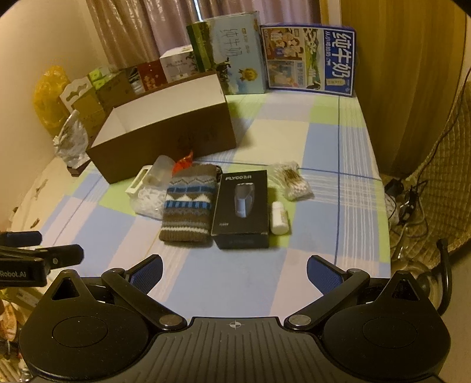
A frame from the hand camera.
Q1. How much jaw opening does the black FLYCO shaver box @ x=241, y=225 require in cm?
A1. approx. 7.8 cm

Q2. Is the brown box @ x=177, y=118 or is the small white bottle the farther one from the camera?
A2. the brown box

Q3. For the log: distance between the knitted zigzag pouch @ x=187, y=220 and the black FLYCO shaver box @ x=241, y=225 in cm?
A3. approx. 9.3 cm

